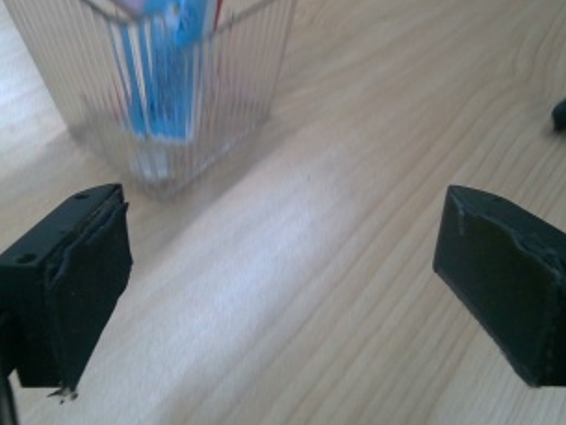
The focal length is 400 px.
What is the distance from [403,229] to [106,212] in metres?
0.172

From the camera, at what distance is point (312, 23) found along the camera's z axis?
322 millimetres

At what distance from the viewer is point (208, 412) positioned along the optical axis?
16.1 cm

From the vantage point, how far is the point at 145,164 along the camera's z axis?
0.193m

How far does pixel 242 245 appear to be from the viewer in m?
0.203

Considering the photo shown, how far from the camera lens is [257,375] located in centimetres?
17.1

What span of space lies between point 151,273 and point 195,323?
0.107 ft

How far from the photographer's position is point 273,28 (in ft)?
0.627

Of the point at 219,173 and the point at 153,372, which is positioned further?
the point at 219,173

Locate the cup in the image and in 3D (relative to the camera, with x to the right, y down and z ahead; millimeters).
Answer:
(171, 103), at (-49, -48, 172)

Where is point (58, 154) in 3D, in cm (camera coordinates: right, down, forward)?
(-12.6, -3.2, 21.6)

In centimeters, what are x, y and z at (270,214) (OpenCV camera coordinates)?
(-0.7, 0.1, 21.6)

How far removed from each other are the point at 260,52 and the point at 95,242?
0.145 metres

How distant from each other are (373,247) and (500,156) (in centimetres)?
11.9

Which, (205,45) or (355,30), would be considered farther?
(355,30)

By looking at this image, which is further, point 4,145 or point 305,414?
point 4,145

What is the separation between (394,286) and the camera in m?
0.205

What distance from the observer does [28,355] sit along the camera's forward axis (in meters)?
0.069

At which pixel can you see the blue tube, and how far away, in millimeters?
(166, 67), 156 millimeters
